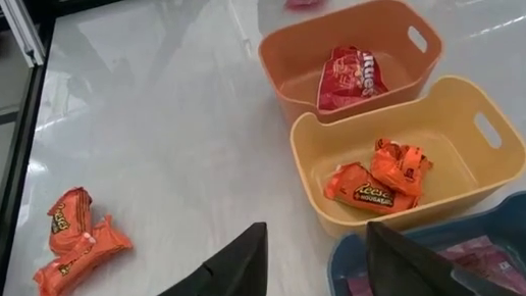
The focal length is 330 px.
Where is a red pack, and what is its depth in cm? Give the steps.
Position in the image: (351, 83)
Edges: (320, 83), (377, 64)
Apparent size = √((377 - 320)² + (83 - 64)²) = 60 px
Physical size ≈ 5.9 cm
Distance = focal length × physical size / apparent size = 330 × 5.9 / 60 = 32.5 cm
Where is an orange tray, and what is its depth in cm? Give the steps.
Position in the image: (374, 26)
Edges: (273, 86), (438, 36)
Apparent size = √((438 - 273)² + (86 - 36)²) = 172 px
Physical size ≈ 16.4 cm
Distance = focal length × physical size / apparent size = 330 × 16.4 / 172 = 31.5 cm
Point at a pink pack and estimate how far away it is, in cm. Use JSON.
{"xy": [476, 254], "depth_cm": 23.9}
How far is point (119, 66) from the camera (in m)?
0.417
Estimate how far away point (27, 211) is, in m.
0.316
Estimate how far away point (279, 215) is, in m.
0.286
